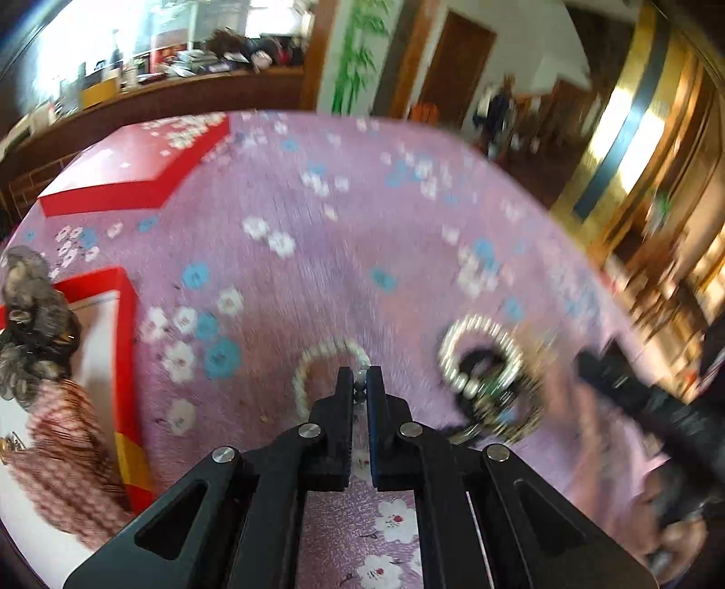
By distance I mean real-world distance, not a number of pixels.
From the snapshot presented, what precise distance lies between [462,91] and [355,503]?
498.7cm

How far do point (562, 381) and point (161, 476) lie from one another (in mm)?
297

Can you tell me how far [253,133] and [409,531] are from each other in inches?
20.10

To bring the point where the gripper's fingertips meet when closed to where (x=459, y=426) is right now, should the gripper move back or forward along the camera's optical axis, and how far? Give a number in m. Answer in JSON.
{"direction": "forward", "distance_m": 0.022}

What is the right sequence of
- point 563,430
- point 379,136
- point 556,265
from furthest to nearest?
point 379,136 → point 556,265 → point 563,430

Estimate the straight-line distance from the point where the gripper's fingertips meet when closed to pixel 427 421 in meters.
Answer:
0.06

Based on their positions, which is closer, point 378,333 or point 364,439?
point 364,439

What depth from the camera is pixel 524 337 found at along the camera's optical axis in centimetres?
21.2

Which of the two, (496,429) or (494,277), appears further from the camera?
(494,277)

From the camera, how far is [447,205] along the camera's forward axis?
326 millimetres

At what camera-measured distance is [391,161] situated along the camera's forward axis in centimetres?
37.7

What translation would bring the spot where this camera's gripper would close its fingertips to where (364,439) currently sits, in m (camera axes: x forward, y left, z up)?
(0.008, -0.003, -0.040)

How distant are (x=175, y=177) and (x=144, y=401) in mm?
243

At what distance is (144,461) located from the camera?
0.10 metres

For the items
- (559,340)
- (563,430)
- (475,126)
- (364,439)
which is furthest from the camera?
(475,126)

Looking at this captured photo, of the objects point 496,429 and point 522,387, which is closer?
point 496,429

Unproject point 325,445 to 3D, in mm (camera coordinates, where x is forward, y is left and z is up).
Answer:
(76, 11, -43)

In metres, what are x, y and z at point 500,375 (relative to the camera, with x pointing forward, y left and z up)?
(0.163, -0.092, -0.048)

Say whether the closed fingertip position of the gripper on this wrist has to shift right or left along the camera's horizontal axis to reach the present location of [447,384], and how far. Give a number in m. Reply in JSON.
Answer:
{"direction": "right", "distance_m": 0.057}

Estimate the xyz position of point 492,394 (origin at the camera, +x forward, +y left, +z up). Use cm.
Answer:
(15.4, -8.3, -5.7)

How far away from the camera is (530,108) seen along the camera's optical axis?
1.99 meters

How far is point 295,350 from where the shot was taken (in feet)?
0.54

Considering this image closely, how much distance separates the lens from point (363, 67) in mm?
616

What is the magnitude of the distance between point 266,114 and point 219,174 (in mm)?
269

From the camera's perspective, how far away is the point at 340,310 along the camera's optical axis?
7.49 inches

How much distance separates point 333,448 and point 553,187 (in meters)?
2.81

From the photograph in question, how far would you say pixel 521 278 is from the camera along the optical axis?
266 millimetres
